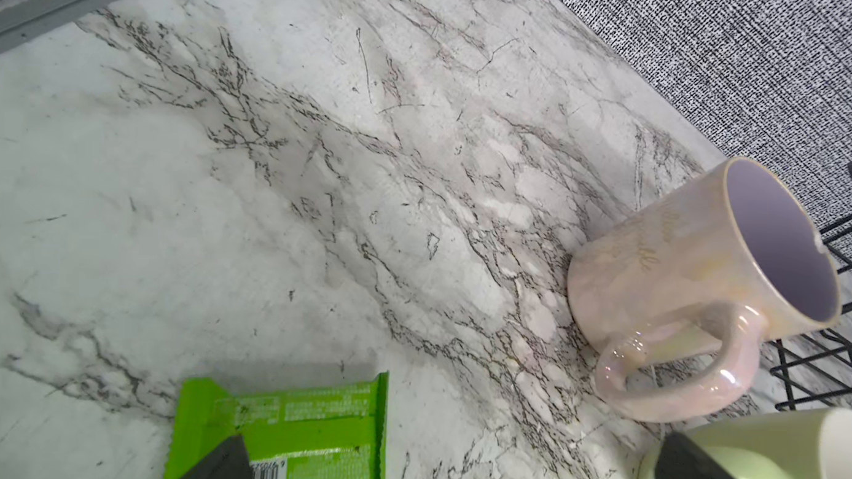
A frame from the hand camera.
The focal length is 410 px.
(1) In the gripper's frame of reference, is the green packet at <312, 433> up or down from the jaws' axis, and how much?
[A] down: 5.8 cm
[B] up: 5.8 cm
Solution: A
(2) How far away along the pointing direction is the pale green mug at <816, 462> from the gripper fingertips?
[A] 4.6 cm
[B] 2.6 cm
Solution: A
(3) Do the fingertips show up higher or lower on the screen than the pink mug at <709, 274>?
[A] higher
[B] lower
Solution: B
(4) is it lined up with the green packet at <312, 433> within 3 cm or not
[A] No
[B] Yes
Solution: A
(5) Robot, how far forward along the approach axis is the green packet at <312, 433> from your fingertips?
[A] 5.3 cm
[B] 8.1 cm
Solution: A
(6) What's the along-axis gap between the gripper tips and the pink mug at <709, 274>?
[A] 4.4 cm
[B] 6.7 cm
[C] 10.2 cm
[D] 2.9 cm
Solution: C
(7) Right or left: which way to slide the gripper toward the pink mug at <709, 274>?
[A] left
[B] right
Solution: B
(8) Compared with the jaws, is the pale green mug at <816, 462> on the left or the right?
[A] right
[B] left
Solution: A
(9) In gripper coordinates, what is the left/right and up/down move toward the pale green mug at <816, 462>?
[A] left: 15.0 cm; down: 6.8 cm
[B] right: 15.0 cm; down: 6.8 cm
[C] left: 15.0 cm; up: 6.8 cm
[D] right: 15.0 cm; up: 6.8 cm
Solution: B
